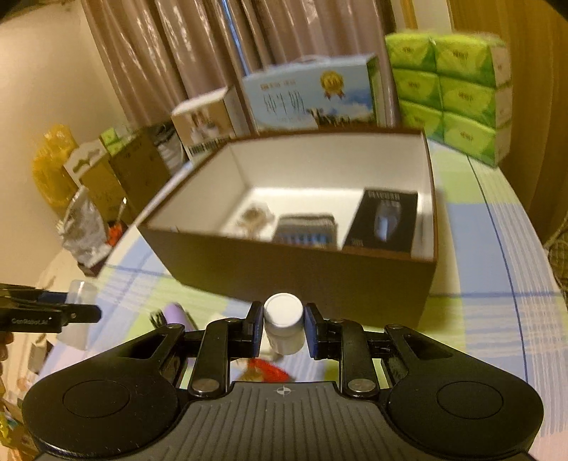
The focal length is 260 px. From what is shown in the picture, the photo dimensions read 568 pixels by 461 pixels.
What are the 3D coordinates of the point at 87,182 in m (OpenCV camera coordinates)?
(-0.945, -0.301, 0.997)

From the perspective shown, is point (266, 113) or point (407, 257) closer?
point (407, 257)

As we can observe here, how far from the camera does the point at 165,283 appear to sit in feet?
1.305

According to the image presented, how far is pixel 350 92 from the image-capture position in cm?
41.9

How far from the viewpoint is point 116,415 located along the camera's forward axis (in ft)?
0.129

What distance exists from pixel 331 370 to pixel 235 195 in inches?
14.38

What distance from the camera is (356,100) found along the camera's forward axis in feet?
1.392

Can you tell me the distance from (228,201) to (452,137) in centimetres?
47.9

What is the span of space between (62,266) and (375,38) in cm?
201.0

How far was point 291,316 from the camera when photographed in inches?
4.92

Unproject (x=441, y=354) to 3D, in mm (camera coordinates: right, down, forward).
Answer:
(49, 34, 67)

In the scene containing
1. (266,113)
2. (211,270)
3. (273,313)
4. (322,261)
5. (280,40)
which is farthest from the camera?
(280,40)

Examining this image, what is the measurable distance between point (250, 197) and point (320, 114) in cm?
22.0

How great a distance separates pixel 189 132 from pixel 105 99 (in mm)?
1558

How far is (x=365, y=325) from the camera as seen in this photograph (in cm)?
26.5

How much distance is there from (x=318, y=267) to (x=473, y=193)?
1.104 feet

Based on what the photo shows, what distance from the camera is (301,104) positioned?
0.482 meters

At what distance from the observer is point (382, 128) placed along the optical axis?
338 millimetres

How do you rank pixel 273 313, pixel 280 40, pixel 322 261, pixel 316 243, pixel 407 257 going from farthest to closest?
pixel 280 40
pixel 316 243
pixel 322 261
pixel 407 257
pixel 273 313

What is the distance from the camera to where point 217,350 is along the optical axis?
7.3 cm

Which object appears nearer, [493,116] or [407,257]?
[407,257]

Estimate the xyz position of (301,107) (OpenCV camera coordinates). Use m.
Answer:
(0.038, -0.278, 0.487)

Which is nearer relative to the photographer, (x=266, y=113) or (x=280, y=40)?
(x=266, y=113)
